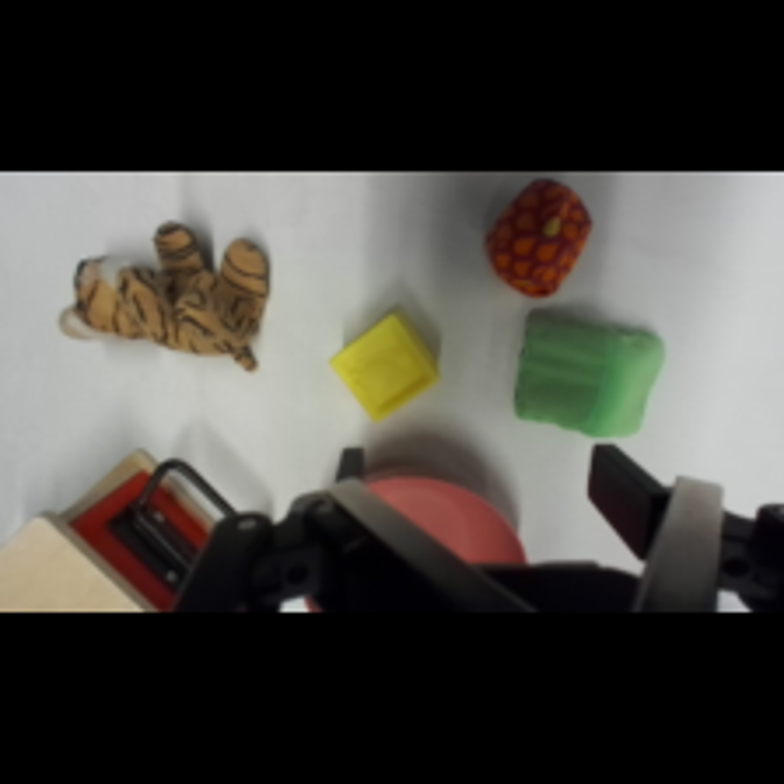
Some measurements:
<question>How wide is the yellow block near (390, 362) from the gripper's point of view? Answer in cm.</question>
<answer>Something like 5.8 cm.</answer>
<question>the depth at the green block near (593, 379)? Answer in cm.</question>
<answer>28.7 cm or so.</answer>
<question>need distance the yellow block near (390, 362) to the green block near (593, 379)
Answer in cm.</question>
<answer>The distance is about 13.8 cm.</answer>
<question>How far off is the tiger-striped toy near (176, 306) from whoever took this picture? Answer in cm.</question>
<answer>About 25.5 cm.</answer>
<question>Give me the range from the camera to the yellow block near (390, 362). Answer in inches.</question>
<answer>Close to 11.4 in.</answer>
